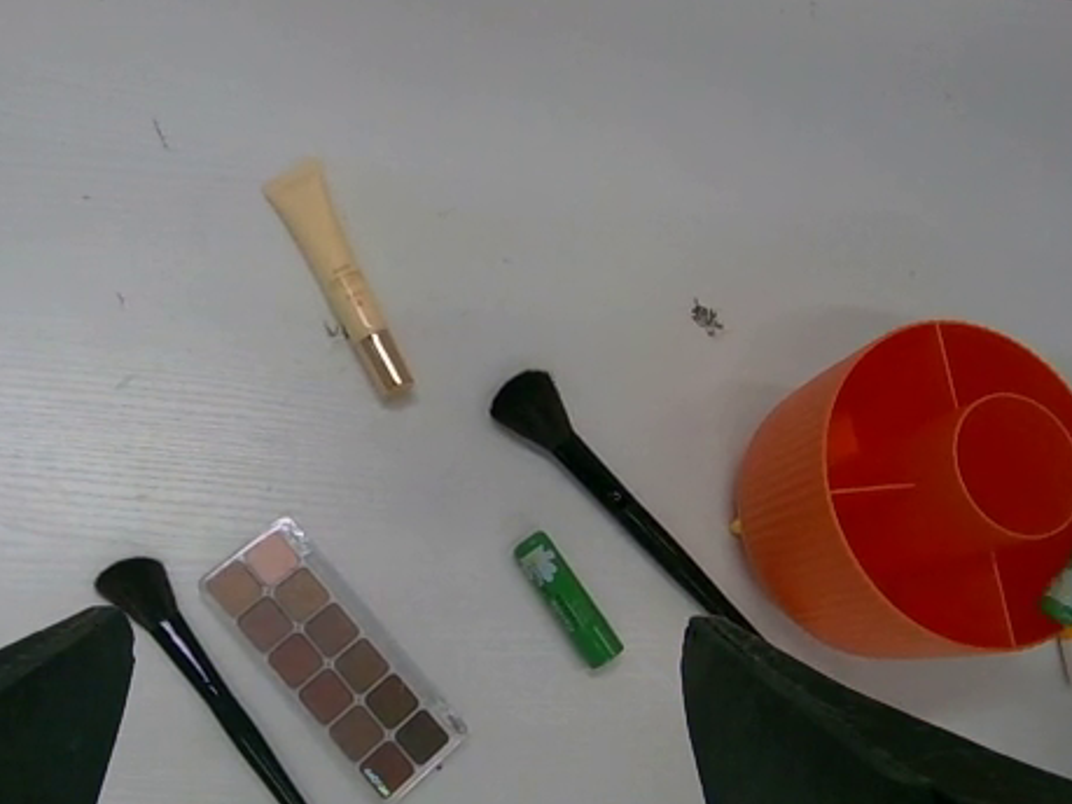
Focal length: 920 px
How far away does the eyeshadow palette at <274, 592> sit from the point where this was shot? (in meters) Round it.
0.41 meters

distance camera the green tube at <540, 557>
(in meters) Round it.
0.42 meters

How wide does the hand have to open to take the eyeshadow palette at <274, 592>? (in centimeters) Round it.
5 centimeters

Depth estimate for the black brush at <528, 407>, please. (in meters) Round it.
0.44 meters

